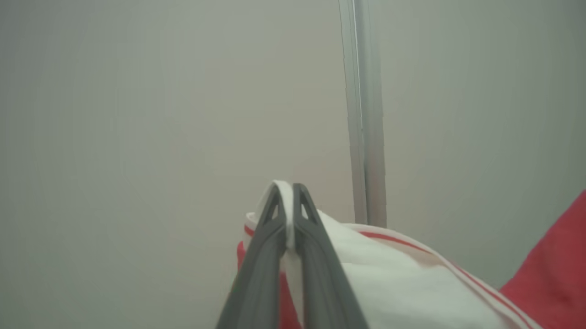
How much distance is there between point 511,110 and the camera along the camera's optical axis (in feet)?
1.523

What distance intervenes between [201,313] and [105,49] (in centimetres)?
42.4

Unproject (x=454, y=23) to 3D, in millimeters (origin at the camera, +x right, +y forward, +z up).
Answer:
(309, 413, 290)

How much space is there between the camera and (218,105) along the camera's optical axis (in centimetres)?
34.8

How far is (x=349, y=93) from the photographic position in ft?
1.313

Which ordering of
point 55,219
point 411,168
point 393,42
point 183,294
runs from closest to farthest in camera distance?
point 55,219, point 183,294, point 393,42, point 411,168

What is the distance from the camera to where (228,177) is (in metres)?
0.363

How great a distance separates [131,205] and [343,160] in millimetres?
351

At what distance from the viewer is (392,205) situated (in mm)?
460

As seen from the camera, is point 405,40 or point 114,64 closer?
point 114,64

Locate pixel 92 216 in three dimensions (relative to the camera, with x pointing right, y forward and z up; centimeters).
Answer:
(-28.0, 30.3, -5.8)

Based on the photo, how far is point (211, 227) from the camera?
360 millimetres

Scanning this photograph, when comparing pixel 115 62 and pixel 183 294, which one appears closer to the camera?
pixel 115 62

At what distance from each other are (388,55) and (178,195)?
16.96 inches

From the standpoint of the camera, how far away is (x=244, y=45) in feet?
1.128

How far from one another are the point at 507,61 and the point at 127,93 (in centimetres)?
70.3

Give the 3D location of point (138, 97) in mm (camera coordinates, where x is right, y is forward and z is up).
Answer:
(-222, 316, 112)

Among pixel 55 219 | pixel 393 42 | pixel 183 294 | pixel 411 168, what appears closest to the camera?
pixel 55 219

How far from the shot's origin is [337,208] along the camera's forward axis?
440 mm

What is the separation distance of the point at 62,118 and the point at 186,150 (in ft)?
0.528

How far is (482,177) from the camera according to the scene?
19.16 inches

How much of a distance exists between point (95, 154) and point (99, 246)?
0.432 feet

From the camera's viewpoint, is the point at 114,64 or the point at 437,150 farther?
the point at 437,150
